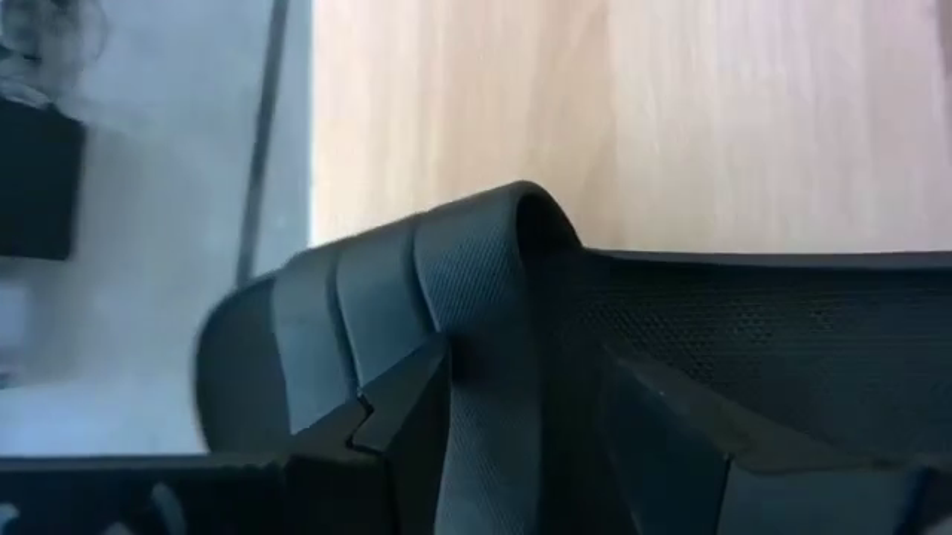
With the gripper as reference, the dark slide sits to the right.
